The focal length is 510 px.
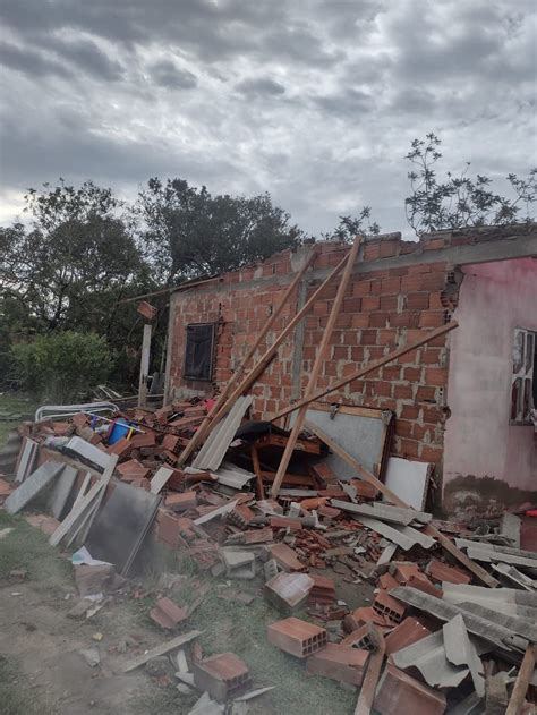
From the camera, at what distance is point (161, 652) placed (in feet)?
9.93

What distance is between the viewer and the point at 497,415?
19.6ft

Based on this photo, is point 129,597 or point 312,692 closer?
point 312,692

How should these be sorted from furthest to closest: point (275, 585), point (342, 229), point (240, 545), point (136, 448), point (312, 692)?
1. point (342, 229)
2. point (136, 448)
3. point (240, 545)
4. point (275, 585)
5. point (312, 692)

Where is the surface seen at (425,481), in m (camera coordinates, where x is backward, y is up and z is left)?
(-5.31, -1.28, -1.62)

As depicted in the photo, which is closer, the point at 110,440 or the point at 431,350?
the point at 431,350

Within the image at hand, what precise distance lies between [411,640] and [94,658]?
1.85m

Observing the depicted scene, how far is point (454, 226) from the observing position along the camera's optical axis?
1462cm

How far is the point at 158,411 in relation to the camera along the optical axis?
336 inches

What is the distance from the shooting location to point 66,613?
3543mm

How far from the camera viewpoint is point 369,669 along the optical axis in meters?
2.85

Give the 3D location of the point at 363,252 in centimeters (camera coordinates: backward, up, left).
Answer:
(-630, 129, -116)

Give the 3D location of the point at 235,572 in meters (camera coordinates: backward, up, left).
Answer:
(-3.80, -1.60, 0.25)

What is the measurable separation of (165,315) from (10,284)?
511 cm

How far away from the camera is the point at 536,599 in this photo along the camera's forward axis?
3.47 m

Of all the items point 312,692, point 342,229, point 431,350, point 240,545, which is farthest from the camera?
point 342,229

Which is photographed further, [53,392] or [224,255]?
[224,255]

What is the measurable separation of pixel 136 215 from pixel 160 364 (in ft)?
19.8

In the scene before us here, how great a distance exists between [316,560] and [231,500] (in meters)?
1.18

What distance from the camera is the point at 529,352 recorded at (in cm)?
639

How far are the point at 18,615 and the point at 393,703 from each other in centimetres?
250

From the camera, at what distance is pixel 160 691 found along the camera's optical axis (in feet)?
8.95

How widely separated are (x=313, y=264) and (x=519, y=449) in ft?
11.6
